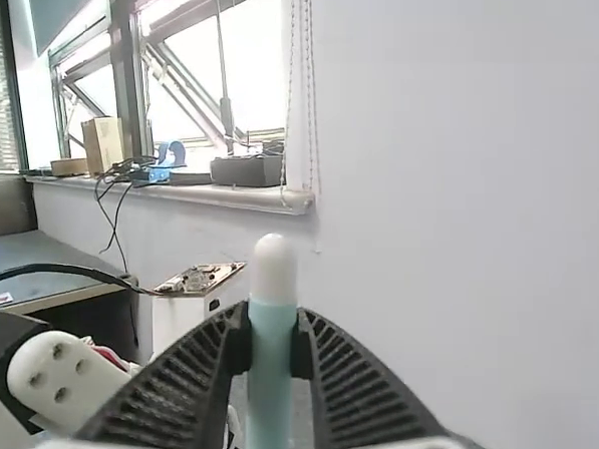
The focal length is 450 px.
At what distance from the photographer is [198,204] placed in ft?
2.861

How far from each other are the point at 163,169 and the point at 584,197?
2.669ft

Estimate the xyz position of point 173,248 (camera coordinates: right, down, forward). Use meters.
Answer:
(-0.281, 0.052, 1.009)

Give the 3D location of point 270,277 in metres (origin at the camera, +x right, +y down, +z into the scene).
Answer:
(-0.008, 0.014, 0.123)

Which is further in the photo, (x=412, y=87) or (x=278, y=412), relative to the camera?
(x=412, y=87)

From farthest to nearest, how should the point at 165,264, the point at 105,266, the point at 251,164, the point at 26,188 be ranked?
1. the point at 26,188
2. the point at 105,266
3. the point at 165,264
4. the point at 251,164

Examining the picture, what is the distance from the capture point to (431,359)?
545mm

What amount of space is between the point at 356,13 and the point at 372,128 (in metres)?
0.142

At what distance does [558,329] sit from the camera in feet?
1.421

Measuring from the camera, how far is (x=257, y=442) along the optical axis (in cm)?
13.2

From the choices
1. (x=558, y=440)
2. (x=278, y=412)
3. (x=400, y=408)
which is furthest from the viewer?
(x=558, y=440)

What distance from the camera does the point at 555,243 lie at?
42.4 centimetres

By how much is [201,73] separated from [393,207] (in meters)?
0.667

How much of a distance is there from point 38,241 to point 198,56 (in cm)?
113.3

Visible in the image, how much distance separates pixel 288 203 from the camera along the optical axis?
65.3cm

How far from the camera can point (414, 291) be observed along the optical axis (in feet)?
1.800

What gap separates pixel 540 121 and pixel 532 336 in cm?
21.0

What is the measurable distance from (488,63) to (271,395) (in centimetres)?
42.8

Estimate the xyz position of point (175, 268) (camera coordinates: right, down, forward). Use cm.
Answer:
(-27.9, 9.8, 101.6)

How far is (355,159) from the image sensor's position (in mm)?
588

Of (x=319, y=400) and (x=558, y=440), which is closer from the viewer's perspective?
(x=319, y=400)

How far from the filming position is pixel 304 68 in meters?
0.639

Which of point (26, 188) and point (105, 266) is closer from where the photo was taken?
point (105, 266)
